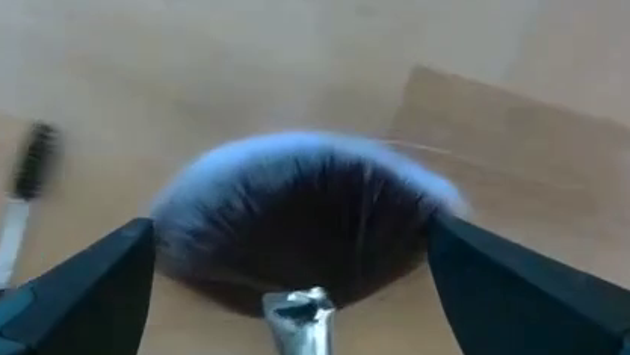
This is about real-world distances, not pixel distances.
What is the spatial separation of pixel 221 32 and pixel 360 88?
0.120ft

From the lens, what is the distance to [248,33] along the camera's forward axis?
118 millimetres

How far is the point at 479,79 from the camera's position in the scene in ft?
0.386

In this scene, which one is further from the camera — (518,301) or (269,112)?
(269,112)

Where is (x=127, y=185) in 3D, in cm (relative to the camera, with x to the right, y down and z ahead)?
(-5.2, 0.2, 13.2)

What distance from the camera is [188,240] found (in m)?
0.116

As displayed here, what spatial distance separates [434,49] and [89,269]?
87 millimetres

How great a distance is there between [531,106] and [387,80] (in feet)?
0.108

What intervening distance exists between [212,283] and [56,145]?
58 millimetres

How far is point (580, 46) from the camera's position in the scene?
114 millimetres

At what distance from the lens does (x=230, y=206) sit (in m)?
0.112

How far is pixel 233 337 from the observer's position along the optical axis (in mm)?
143

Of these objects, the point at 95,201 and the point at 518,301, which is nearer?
the point at 518,301

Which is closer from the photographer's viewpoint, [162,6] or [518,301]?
[518,301]

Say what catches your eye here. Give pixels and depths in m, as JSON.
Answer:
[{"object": "small spoolie wand", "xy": [21, 198], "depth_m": 0.135}]

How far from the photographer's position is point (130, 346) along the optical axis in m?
0.088

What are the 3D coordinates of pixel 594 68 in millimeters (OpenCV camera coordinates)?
(61, -24, 116)

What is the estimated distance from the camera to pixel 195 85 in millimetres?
122
